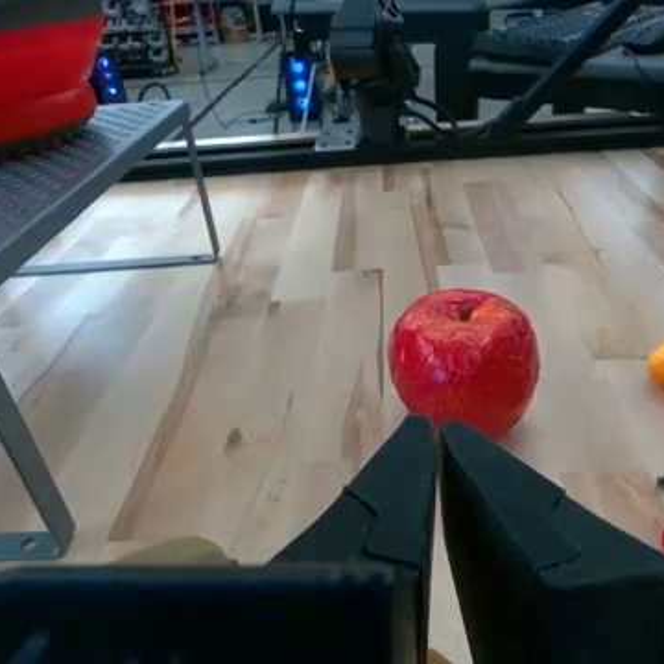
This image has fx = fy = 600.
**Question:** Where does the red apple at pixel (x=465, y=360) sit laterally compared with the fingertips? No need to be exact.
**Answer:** In the left-right direction, the red apple at pixel (x=465, y=360) is displaced from the claw by 3 centimeters to the right.

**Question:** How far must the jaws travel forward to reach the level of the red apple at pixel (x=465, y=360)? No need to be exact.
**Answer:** Looking down the gripper's axis, the fingertips are behind the red apple at pixel (x=465, y=360) by 17 centimeters.

